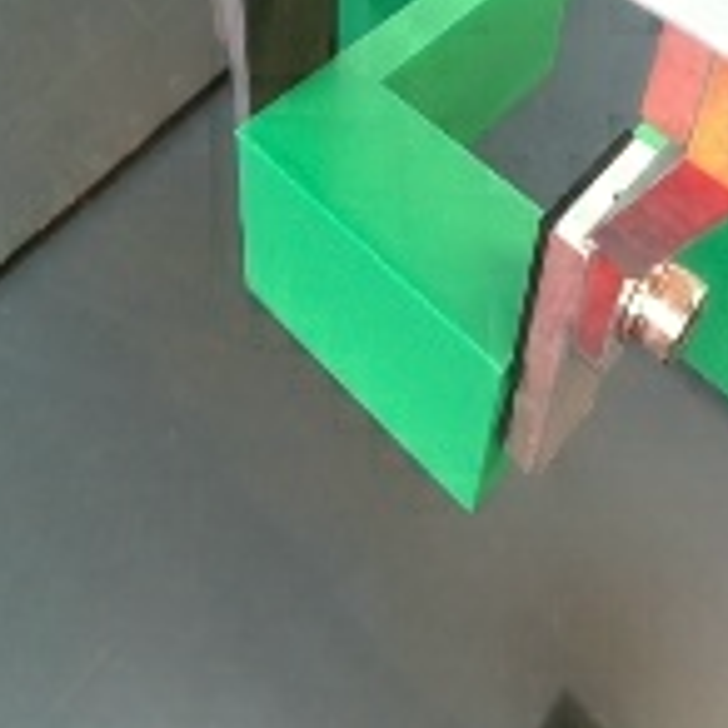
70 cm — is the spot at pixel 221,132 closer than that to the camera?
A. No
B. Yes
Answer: B.
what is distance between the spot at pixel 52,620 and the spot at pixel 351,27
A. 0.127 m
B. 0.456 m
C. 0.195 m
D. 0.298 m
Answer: C.
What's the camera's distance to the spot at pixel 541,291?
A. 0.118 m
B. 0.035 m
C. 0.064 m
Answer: A.
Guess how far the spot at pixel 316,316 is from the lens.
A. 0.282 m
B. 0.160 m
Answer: B.
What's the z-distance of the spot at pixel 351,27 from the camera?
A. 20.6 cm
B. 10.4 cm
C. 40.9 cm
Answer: A.
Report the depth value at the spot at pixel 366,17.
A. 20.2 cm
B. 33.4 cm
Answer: A.
